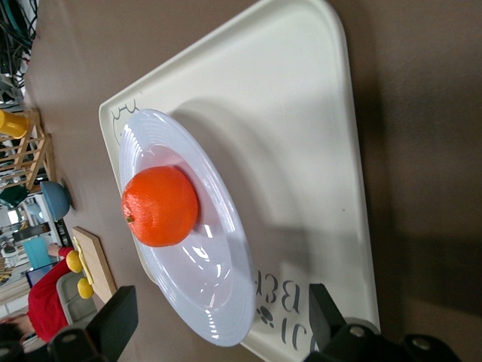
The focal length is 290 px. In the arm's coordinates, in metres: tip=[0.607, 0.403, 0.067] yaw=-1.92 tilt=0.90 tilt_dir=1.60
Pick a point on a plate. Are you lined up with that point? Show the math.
Plate: pixel (203, 274)
Going straight down, the gripper lands at: (295, 244)
Gap right in the image ≈ -0.116 m
Gap up in the image ≈ -0.101 m
Image right, in the arm's axes = (cos(yaw), sin(yaw)) = (cos(-1.92), sin(-1.92)) = (-0.342, -0.940)
Image up, in the arm's axes = (-sin(yaw), cos(yaw)) = (0.940, -0.342)
Move = gap right × image right + gap up × image up = -0.116 × (-0.342, -0.940) + (-0.101) × (0.940, -0.342) = (-0.055, 0.144) m
New position = tip + move = (0.607, 0.403) + (-0.055, 0.144) = (0.552, 0.547) m
Length of the move = √((-0.055)² + 0.144²) = 0.154 m
Lined up (within 0.02 m)? 0.154 ≥ 0.02, so no
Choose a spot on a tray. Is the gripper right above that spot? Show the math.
Tray: pixel (260, 90)
Going straight down, the gripper lands at: (295, 244)
Gap right in the image ≈ -0.035 m
Gap up in the image ≈ 0.099 m
Image right, in the arm's axes = (cos(yaw), sin(yaw)) = (cos(-1.92), sin(-1.92)) = (-0.342, -0.940)
Image up, in the arm's axes = (-sin(yaw), cos(yaw)) = (0.940, -0.342)
Move = gap right × image right + gap up × image up = -0.035 × (-0.342, -0.940) + 0.099 × (0.940, -0.342) = (0.105, -0.001) m
New position = tip + move = (0.607, 0.403) + (0.105, -0.001) = (0.712, 0.402) m
Length of the move = √(0.105² + (-0.001)²) = 0.105 m
Lined up (within 0.02 m)? 0.105 ≥ 0.02, so no
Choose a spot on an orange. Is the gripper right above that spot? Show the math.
Orange: pixel (160, 197)
Going straight down, the gripper lands at: (295, 244)
Gap right in the image ≈ -0.105 m
Gap up in the image ≈ 0.012 m
Image right, in the arm's axes = (cos(yaw), sin(yaw)) = (cos(-1.92), sin(-1.92)) = (-0.342, -0.940)
Image up, in the arm's axes = (-sin(yaw), cos(yaw)) = (0.940, -0.342)
Move = gap right × image right + gap up × image up = -0.105 × (-0.342, -0.940) + 0.012 × (0.940, -0.342) = (0.047, 0.095) m
New position = tip + move = (0.607, 0.403) + (0.047, 0.095) = (0.654, 0.498) m
Length of the move = √(0.047² + 0.095²) = 0.106 m
Lined up (within 0.02 m)? 0.106 ≥ 0.02, so no
